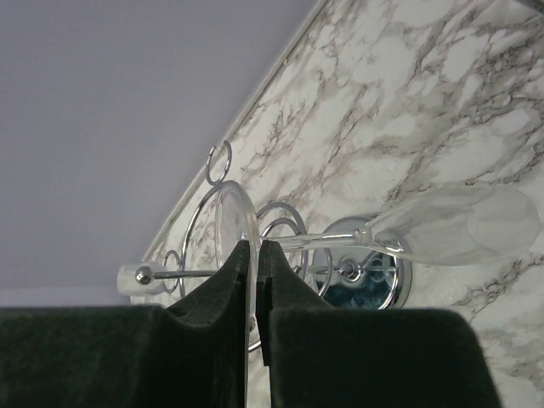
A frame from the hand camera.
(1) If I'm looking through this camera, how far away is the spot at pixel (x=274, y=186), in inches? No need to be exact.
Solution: 24 inches
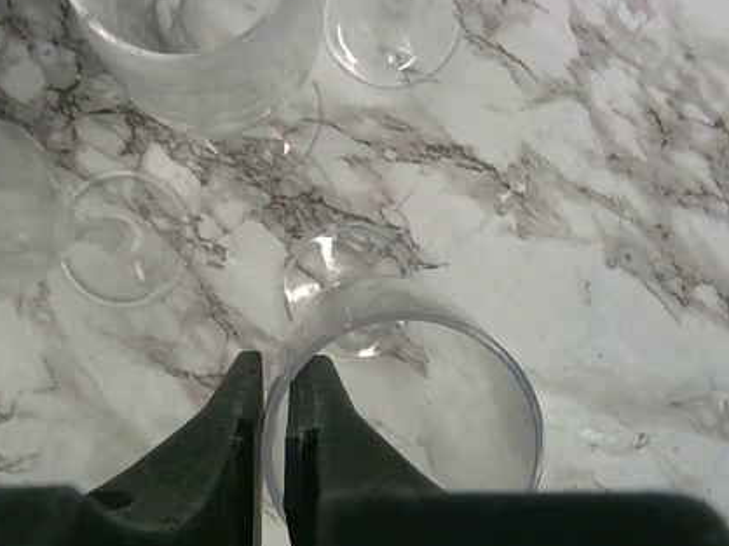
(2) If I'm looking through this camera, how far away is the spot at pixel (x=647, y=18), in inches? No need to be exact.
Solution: 14 inches
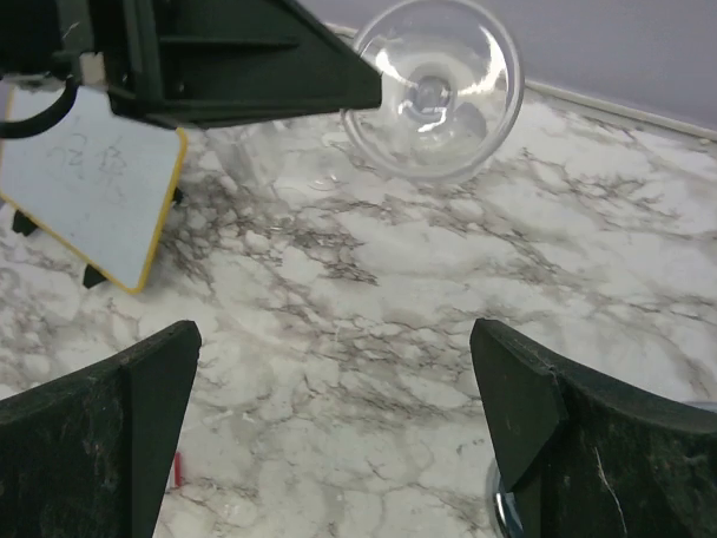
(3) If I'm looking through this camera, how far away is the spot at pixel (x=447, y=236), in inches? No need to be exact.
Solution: 22 inches
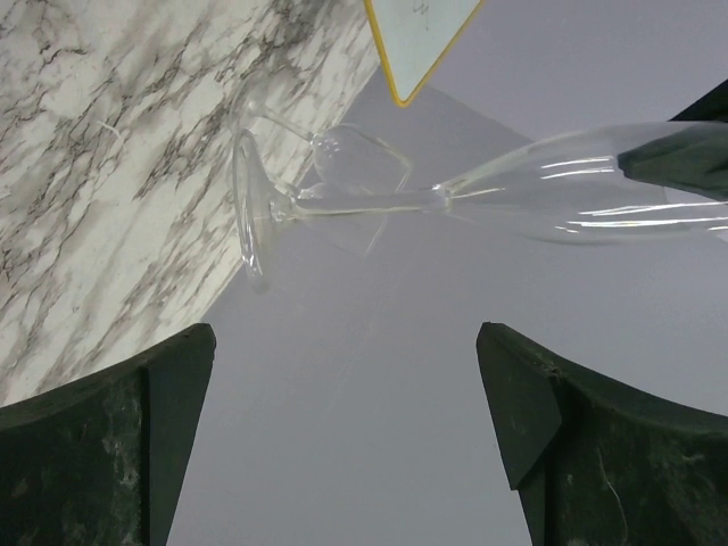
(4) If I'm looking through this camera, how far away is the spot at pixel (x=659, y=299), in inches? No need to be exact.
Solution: 32 inches
